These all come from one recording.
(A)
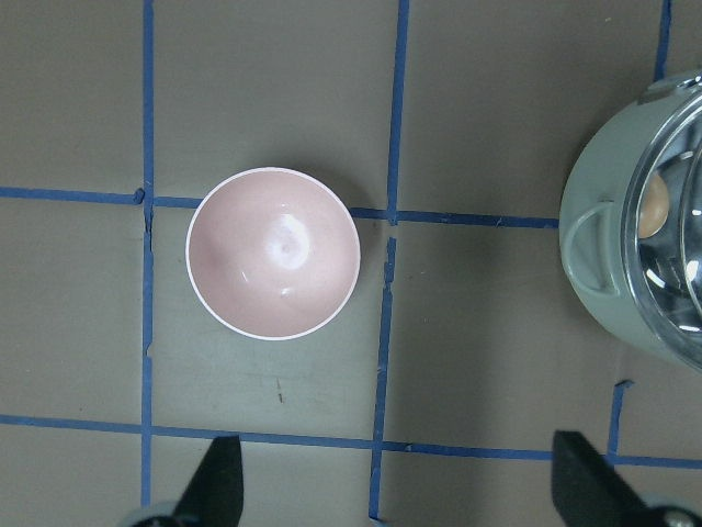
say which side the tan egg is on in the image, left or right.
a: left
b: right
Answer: b
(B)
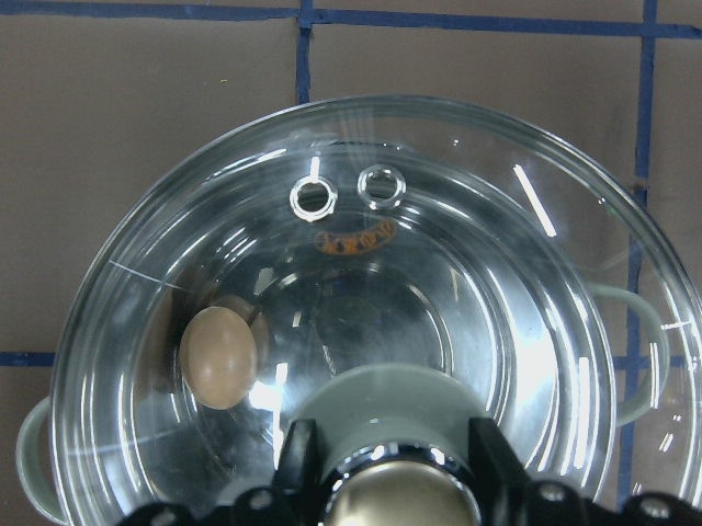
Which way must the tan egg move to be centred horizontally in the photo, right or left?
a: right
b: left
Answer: a
